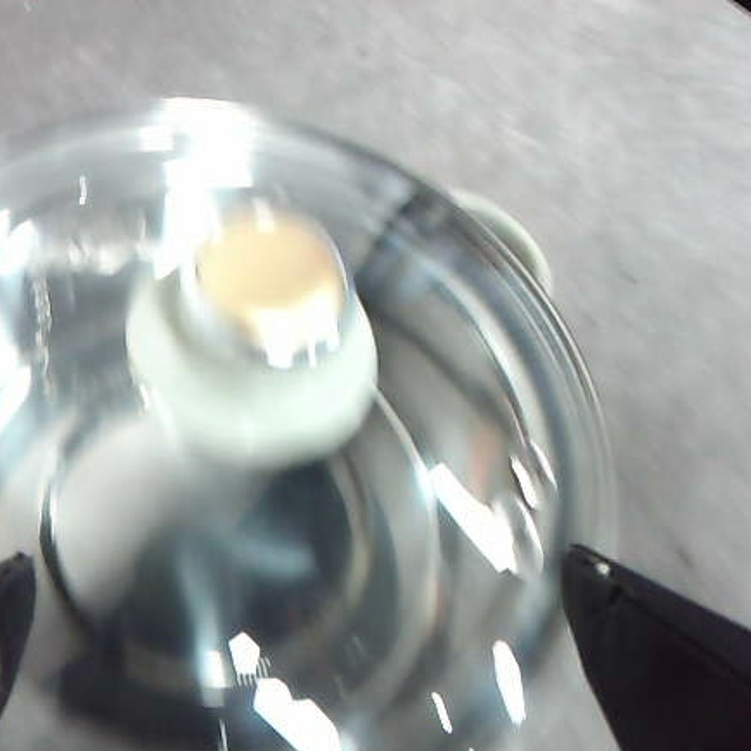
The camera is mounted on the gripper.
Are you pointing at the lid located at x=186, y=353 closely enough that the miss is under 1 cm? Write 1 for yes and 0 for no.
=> 0
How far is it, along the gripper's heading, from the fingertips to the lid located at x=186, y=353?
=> 3.1 in from the fingertips.
